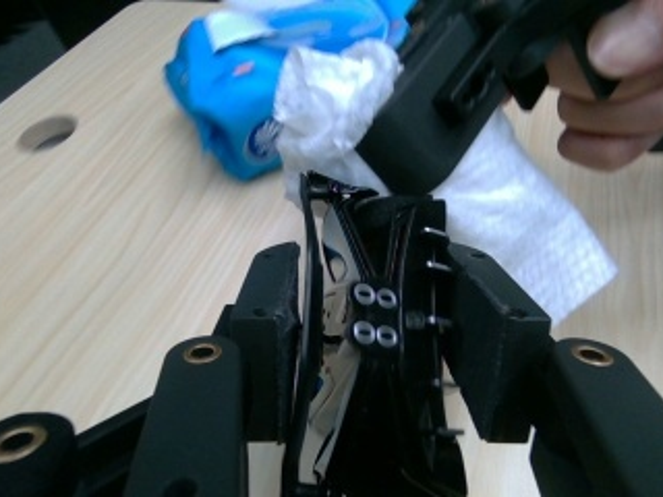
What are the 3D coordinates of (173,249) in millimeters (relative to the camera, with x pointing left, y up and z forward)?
(101, -1, 286)

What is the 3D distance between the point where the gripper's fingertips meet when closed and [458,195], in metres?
0.036

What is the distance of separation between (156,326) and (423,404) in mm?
207

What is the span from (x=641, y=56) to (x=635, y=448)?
107mm

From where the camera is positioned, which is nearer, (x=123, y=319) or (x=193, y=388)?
(x=193, y=388)

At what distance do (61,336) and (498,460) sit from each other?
0.237 m

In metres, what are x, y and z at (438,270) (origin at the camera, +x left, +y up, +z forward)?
(-0.020, -0.004, 0.086)

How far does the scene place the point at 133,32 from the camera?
1.581 feet

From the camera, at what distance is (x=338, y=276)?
91 millimetres

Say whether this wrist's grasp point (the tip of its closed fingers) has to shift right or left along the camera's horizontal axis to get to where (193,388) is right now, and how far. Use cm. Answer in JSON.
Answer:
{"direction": "left", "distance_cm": 2.8}

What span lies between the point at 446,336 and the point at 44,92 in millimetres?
479

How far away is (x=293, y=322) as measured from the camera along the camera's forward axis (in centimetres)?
8.2

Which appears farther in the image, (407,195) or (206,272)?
(206,272)

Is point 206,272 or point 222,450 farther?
point 206,272

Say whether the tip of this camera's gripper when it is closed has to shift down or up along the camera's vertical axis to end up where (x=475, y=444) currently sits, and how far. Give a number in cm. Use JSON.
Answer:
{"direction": "down", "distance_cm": 8.0}

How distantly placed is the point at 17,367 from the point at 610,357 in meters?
0.281

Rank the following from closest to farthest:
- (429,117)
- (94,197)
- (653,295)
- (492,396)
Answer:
(492,396), (429,117), (653,295), (94,197)

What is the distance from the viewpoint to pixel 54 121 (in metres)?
0.391

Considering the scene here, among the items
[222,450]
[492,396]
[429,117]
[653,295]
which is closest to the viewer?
[222,450]

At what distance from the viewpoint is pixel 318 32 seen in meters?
0.295

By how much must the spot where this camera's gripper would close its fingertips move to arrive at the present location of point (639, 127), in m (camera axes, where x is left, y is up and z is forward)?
(-0.098, 0.050, 0.042)

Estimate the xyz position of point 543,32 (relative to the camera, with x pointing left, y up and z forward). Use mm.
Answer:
(-53, 54, 112)

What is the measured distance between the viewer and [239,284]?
264 mm

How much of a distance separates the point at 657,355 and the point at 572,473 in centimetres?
19.8

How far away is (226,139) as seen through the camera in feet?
0.935

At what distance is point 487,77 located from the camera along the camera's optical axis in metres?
0.104

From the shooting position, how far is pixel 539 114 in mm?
332
